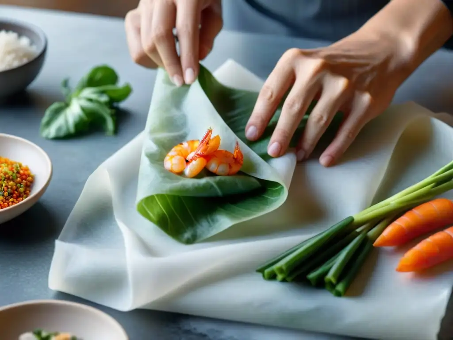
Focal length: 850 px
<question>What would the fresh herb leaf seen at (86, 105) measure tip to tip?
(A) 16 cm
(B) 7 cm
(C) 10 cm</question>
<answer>C</answer>
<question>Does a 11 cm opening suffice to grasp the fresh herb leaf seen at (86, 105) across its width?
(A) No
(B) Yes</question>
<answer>B</answer>
